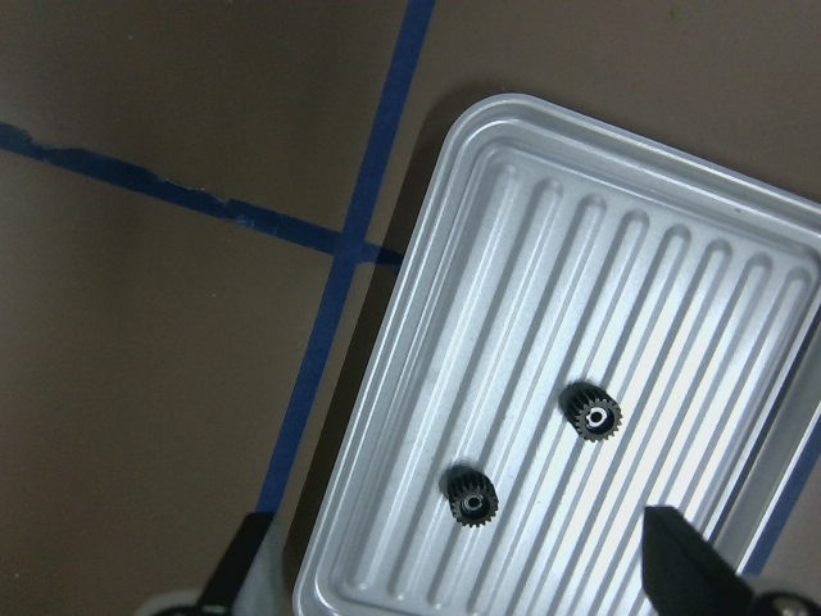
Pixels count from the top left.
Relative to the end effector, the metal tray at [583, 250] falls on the right.
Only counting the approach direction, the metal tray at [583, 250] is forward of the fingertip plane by 103 mm.
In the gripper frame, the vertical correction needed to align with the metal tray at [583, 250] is 73 mm up.
